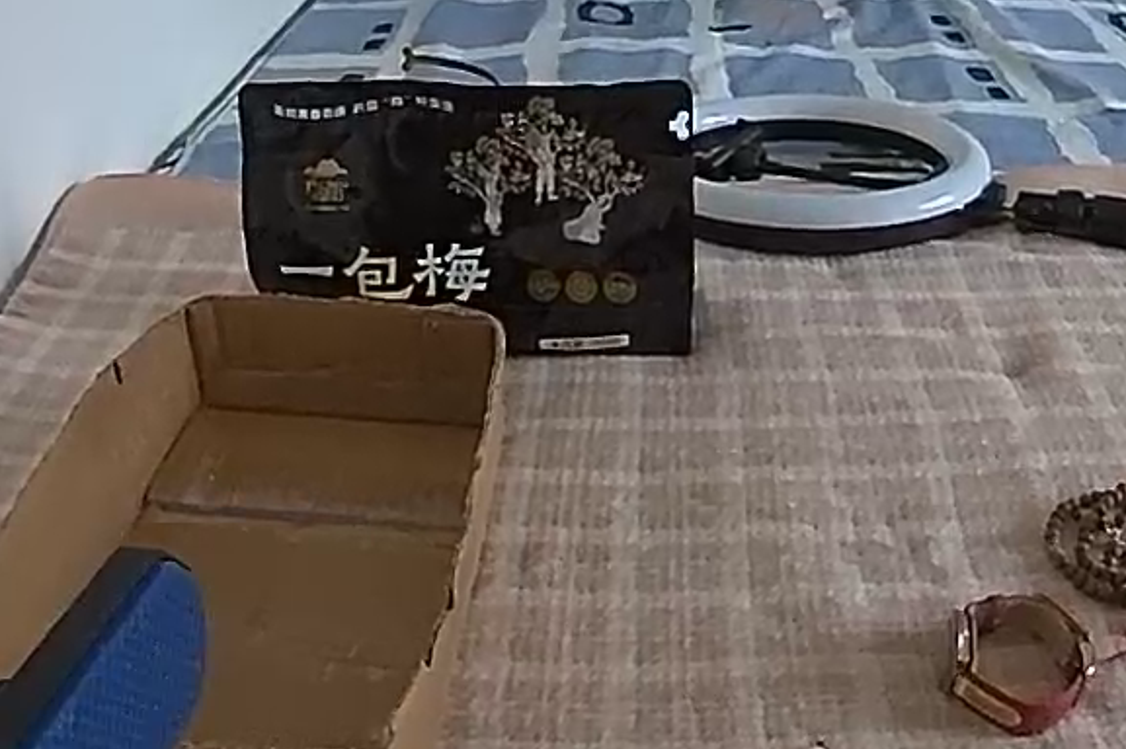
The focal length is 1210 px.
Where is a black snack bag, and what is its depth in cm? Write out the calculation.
Pixel: (467, 219)
Edge pixels: (241, 196), (697, 223)
Size in pixels = √((697 - 241)² + (223 - 196)²) = 457 px
Real size ≈ 23.9 cm
Distance from the camera = focal length · real size / size in pixels = 1210 · 23.9 / 457 = 63.3 cm
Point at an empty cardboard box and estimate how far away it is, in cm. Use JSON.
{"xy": [274, 552], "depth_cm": 47.4}
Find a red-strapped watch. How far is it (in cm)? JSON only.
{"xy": [1019, 662], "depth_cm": 43.3}
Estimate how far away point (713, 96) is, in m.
1.03
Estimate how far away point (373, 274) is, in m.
0.61
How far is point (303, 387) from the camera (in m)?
0.56
